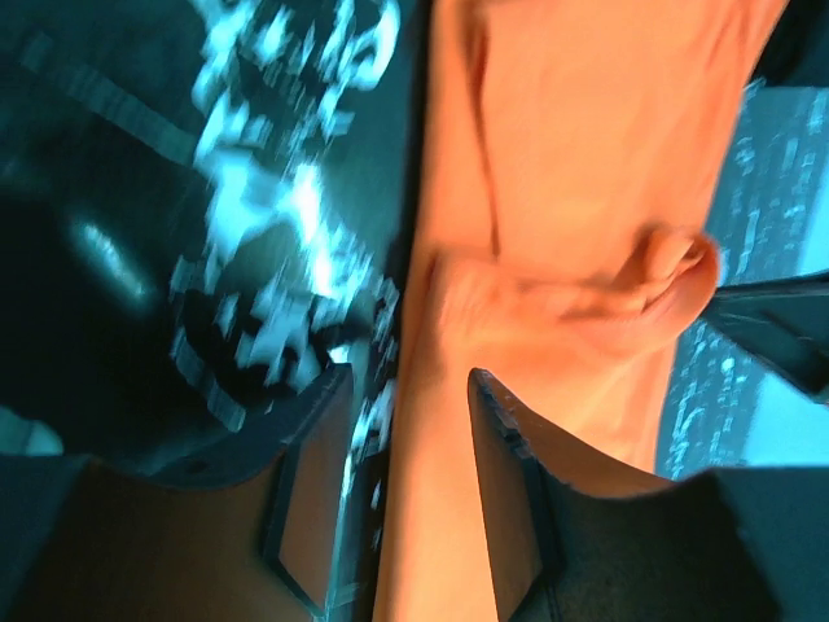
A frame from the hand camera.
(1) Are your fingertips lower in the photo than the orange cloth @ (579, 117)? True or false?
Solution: True
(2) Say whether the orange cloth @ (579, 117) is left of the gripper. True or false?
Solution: False
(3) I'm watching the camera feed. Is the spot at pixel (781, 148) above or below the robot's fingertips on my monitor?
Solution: Above
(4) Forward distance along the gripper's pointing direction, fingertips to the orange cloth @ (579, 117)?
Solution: Approx. 92 millimetres
